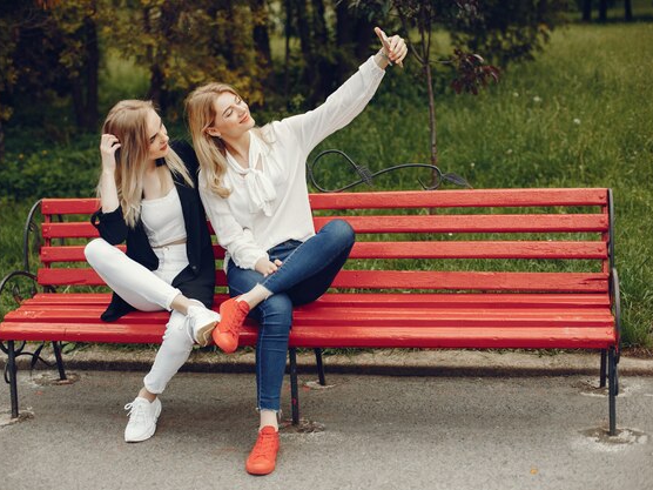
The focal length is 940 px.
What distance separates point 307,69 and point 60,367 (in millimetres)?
5898

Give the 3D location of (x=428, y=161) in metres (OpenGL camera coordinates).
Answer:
(0.79, 0.65, -7.34)

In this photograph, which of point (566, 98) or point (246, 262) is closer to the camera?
point (246, 262)

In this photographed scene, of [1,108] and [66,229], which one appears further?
[1,108]

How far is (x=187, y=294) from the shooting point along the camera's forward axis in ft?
13.7

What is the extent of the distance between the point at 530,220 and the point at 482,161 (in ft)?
9.26

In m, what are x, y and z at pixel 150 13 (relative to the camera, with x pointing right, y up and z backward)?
(-1.65, 2.18, -8.86)

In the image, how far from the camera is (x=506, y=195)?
4365mm

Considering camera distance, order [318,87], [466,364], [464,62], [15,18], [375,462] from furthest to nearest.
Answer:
[318,87]
[15,18]
[464,62]
[466,364]
[375,462]

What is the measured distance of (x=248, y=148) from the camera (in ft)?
14.1

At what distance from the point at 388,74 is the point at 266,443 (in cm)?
614

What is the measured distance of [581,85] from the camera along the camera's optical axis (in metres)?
9.11

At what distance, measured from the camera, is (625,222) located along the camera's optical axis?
19.1ft

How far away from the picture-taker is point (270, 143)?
4.31 m

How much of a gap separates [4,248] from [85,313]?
237 centimetres

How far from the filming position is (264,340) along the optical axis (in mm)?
3839

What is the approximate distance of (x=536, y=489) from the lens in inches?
138

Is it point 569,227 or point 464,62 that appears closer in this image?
point 569,227

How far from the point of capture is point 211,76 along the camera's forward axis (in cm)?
867

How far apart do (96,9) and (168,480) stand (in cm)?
634

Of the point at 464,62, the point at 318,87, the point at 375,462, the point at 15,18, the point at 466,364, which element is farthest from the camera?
the point at 318,87

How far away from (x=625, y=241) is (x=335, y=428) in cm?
238

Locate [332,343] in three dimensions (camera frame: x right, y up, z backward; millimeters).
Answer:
(27, -408, -3905)
